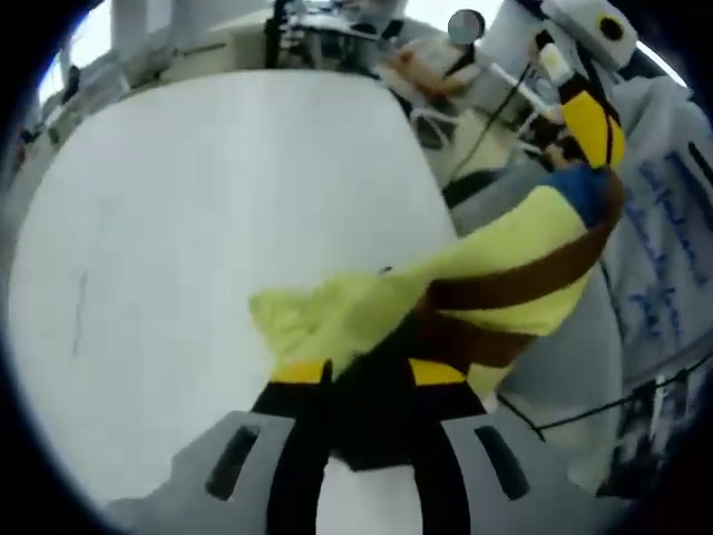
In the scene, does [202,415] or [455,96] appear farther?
[455,96]

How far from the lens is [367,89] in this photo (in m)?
0.497

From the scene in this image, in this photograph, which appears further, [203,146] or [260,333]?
[203,146]

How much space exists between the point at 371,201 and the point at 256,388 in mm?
269

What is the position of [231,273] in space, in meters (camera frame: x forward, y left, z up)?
(0.227, 0.146, -0.014)

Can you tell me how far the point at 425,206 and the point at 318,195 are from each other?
0.520 ft

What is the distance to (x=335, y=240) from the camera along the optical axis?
0.279 metres

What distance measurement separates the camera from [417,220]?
32.8cm

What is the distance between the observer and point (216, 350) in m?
0.188

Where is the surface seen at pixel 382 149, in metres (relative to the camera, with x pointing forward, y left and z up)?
(0.383, -0.029, 0.194)

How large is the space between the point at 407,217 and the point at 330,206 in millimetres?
107

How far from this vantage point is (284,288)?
23.7 cm

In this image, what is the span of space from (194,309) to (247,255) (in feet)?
0.284

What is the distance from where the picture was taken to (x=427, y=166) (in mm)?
396

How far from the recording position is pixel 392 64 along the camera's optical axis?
1.018m

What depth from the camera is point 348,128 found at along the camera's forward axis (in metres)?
0.390

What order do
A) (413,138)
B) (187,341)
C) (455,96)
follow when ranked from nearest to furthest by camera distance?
(187,341) < (413,138) < (455,96)

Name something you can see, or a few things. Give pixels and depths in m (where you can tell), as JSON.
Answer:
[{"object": "yellow garment", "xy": [502, 251]}, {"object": "white table", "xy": [223, 223], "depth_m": 0.248}]
